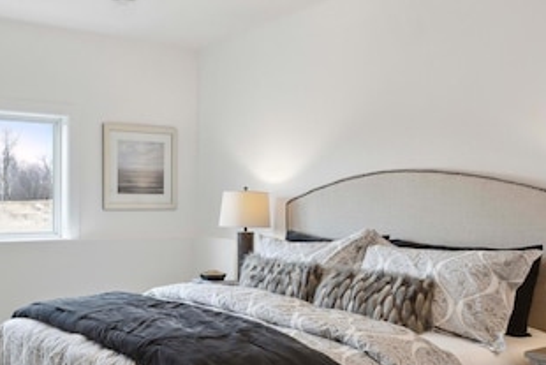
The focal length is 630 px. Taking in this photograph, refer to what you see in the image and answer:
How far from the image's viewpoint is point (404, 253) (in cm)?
317

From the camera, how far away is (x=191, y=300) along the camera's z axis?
3.21m

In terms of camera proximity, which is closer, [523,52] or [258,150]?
[523,52]

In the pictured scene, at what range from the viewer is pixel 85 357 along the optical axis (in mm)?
2258

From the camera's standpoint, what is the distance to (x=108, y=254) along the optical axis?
4.58 m

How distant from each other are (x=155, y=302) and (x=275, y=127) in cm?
195

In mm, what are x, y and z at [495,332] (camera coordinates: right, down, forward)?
(901, 621, 2704)

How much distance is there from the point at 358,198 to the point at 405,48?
889mm

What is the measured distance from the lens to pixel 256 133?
4.70 m

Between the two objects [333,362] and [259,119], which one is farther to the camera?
[259,119]

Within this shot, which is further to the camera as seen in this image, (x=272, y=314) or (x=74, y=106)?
(x=74, y=106)

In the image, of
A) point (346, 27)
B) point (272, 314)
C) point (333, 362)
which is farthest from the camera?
point (346, 27)

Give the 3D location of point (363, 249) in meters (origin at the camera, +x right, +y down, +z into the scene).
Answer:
(0.47, 0.36, 3.45)

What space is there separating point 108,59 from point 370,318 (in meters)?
3.01

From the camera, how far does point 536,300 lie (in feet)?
10.1

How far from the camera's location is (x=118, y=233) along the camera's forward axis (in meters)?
4.77

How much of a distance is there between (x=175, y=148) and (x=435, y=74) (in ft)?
7.51

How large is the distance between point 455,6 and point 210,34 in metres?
1.96

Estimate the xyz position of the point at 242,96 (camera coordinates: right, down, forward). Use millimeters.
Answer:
(-248, -653, 4824)

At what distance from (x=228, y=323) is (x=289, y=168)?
6.78 feet

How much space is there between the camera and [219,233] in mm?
5014

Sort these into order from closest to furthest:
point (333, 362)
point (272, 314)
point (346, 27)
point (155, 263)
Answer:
1. point (333, 362)
2. point (272, 314)
3. point (346, 27)
4. point (155, 263)

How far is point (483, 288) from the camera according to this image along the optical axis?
279cm
